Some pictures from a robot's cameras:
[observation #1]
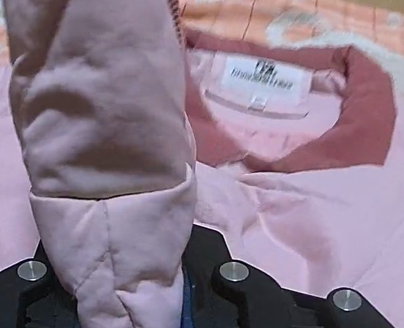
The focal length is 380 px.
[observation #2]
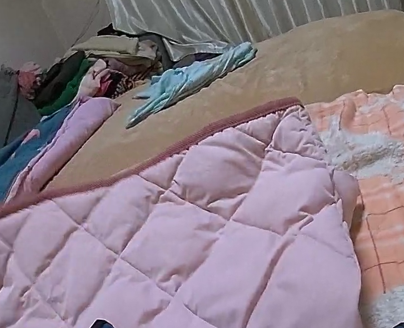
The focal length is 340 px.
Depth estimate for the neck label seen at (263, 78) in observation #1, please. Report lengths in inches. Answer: 12.4
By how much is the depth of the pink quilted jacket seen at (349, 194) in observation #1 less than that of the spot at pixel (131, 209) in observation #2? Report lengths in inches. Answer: 1.8
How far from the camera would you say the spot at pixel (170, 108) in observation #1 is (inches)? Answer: 2.6
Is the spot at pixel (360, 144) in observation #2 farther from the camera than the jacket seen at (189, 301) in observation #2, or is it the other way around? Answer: spot at pixel (360, 144) in observation #2
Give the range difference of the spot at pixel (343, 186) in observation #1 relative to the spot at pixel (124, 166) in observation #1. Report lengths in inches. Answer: 6.9
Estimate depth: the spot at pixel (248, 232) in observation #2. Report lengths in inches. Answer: 8.9
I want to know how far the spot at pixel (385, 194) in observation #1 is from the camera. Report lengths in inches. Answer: 9.5
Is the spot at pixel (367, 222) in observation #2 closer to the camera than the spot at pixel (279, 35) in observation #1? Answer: yes
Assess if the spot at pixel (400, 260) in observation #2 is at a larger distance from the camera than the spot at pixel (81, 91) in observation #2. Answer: no
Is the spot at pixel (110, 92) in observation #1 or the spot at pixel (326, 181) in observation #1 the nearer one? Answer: spot at pixel (110, 92) in observation #1
